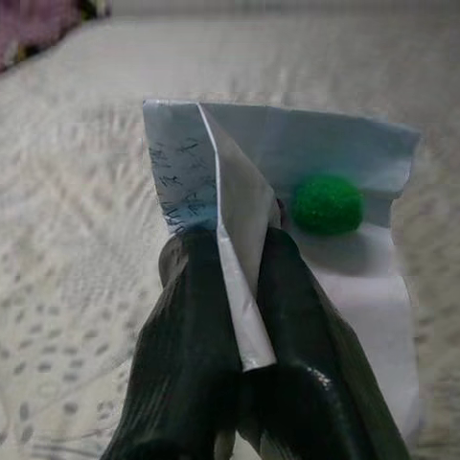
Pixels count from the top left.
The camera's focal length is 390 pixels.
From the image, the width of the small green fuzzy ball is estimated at 2.0 cm.
